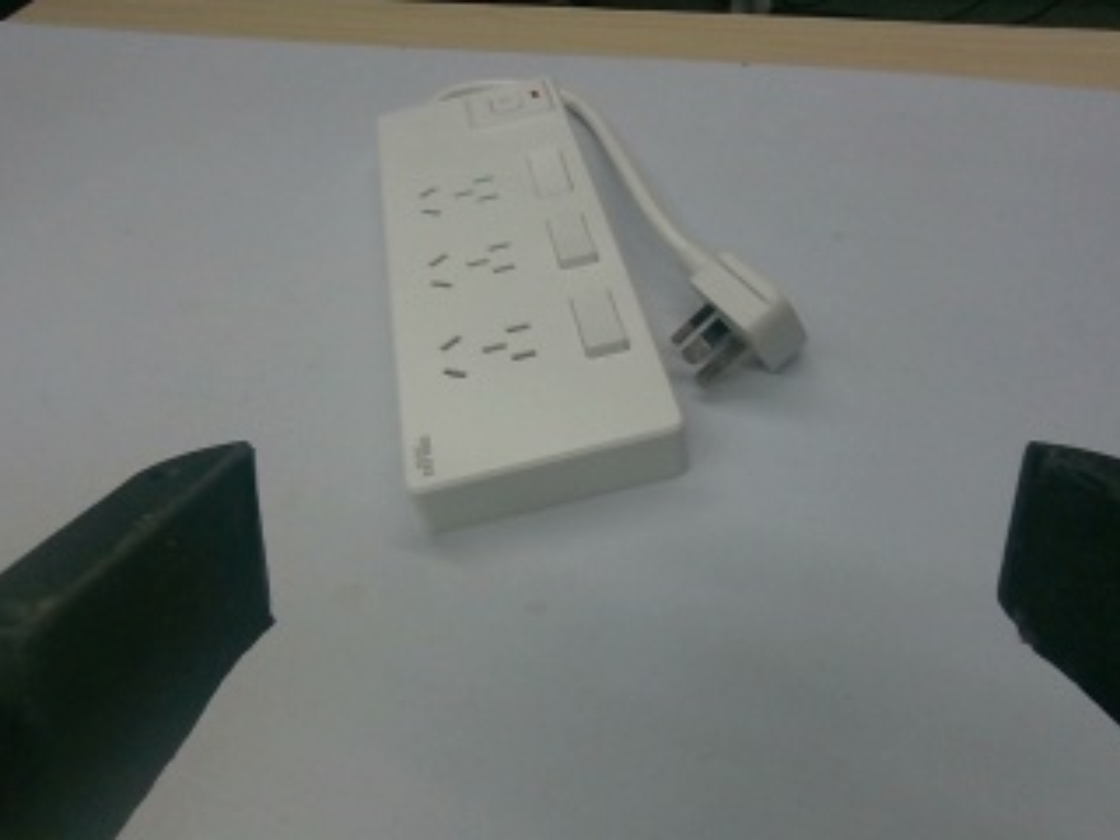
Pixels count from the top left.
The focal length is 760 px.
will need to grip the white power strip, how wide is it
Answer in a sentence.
The white power strip is approximately 3 in in width.
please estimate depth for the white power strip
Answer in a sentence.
The white power strip sits 9 in from the camera.
